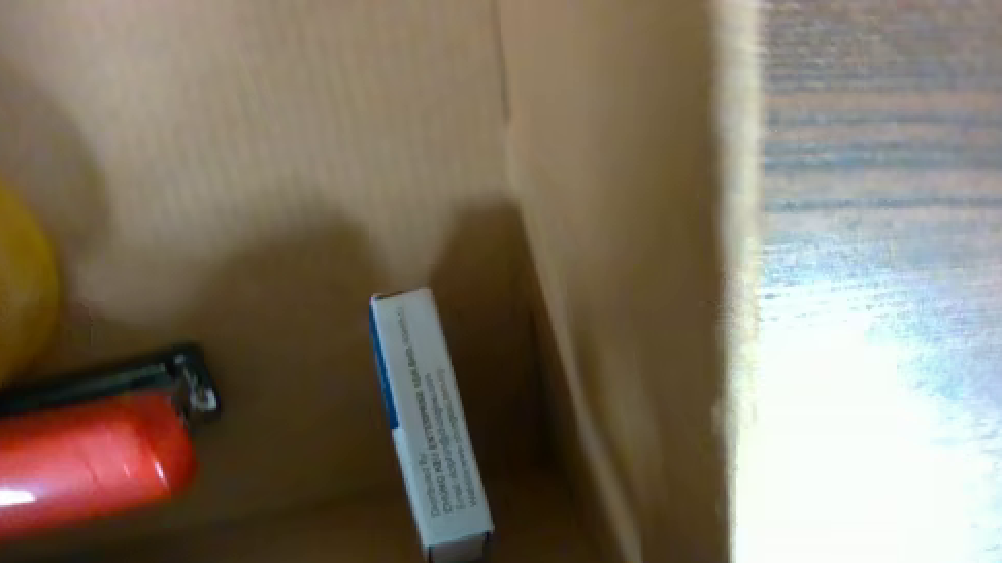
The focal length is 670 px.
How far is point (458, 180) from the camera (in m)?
0.152
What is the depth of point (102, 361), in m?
0.154
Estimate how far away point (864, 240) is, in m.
0.174
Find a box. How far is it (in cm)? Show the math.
Location: (415, 374)
Endpoints: (392, 440), (464, 421)
Apparent size = √((464 - 392)² + (440 - 421)²) = 74 px
True size ≈ 1.4 cm
Depth = focal length · true size / apparent size = 670 · 1.4 / 74 = 12.7 cm
